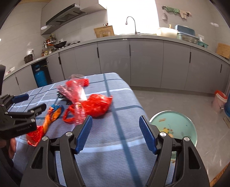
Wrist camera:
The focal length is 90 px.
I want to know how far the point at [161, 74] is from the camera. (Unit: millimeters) 1032 mm.
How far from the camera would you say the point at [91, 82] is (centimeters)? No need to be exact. 40 cm.
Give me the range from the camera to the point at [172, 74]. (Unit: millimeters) 984 mm.
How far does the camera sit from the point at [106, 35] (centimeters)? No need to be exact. 131 cm.
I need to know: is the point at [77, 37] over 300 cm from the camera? Nope.
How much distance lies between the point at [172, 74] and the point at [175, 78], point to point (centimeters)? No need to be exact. 8 cm.
